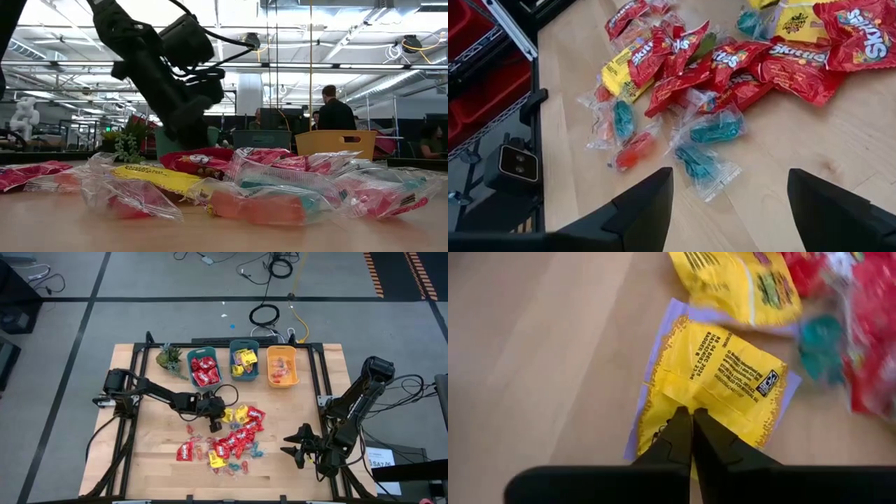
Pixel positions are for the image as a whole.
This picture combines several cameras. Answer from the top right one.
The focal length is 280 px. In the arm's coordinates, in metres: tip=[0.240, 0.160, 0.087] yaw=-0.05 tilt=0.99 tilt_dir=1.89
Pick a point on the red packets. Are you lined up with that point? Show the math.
Red packets: pixel (870, 33)
Going straight down, the gripper lands at: (793, 224)
Gap right in the image: about 0.084 m
Gap up in the image: about 0.135 m
Image right, in the arm's axes = (cos(yaw), sin(yaw)) = (cos(-0.05), sin(-0.05)) = (0.999, -0.050)
Image up, in the arm's axes = (-sin(yaw), cos(yaw)) = (0.050, 0.999)
Move = gap right * image right + gap up * image up = 0.084 * (0.999, -0.050) + 0.135 * (0.050, 0.999) = (0.091, 0.131) m
Target = tip + move = (0.240, 0.160) + (0.091, 0.131) = (0.331, 0.291) m
Distance to move = sqrt(0.091^2 + 0.131^2) = 0.160 m
Lined up (within 0.02 m)? 0.160 >= 0.02, so no
